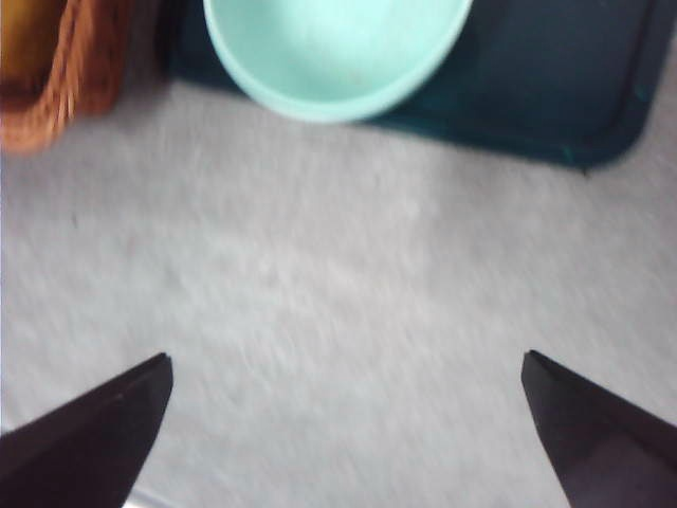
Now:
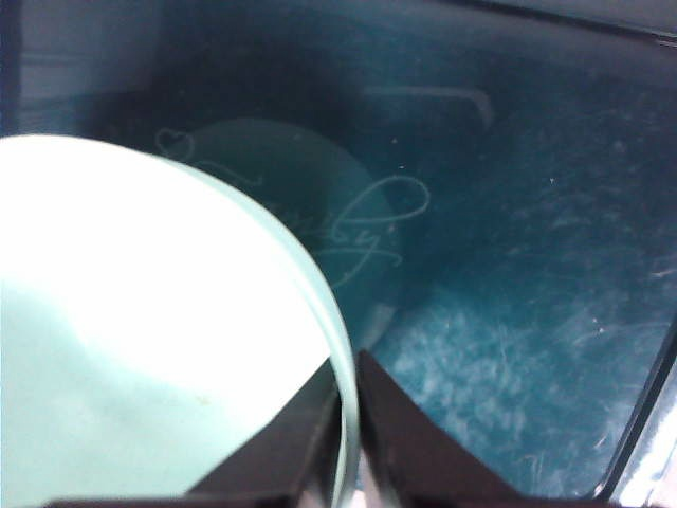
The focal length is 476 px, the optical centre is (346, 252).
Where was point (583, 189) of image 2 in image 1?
out of view
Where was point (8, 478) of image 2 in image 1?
[249, 63]
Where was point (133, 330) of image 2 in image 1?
[313, 30]
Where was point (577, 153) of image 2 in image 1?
out of view
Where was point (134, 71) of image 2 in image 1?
out of view
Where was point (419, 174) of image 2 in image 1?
out of view
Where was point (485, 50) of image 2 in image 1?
out of view
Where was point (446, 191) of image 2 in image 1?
out of view
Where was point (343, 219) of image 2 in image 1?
out of view
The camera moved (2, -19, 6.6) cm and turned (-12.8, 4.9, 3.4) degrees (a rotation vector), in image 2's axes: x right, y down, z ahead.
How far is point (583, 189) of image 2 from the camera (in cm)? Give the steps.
Match in image 1: out of view, so can't triangulate
Estimated depth ≈ 12.9 cm
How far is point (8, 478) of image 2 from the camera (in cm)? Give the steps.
Match in image 1: (249, 63)
Lens distortion: small
Without the rotation = (249, 63) rotated by (12.8, -4.9, -3.4) degrees = (174, -73)
Shift in y = -73 − 478 = -551 px
Pixels from centre = -73 − 252 = -325 px
Depth = (focal length × move down − pixels from centre × move ahead) / shift = (476 × (-19) − (-325) × 6.6) / (-551) = (-9044 − (-2145)) / (-551) = -6899 / (-551) = 12.5 cm
